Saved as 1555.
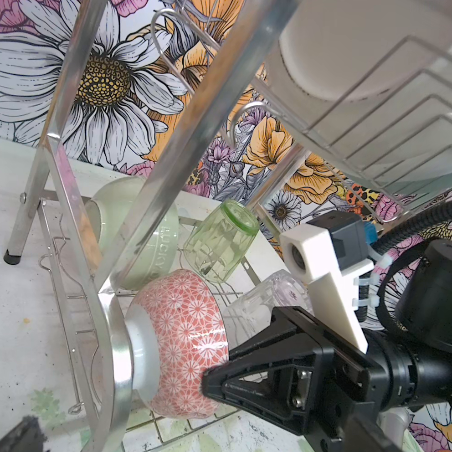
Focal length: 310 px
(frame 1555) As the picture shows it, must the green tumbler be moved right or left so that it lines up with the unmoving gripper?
left
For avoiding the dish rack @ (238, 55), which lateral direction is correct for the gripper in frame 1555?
left
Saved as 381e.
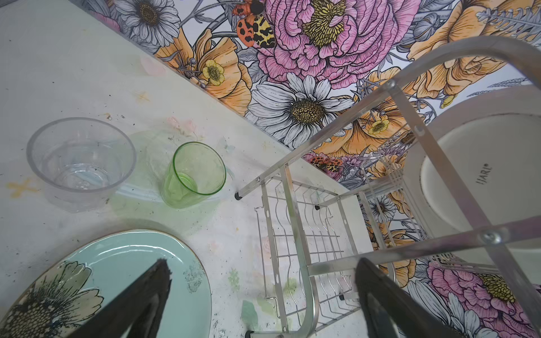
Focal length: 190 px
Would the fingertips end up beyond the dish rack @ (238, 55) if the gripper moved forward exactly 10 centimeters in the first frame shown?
Yes.
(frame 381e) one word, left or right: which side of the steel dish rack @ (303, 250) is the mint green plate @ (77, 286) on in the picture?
left
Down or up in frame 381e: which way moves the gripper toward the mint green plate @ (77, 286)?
down
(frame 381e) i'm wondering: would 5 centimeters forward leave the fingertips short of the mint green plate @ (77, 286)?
Yes.
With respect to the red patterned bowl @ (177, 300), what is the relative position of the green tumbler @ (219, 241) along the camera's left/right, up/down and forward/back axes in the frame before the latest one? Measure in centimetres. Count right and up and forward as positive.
(4.7, 5.1, 19.3)
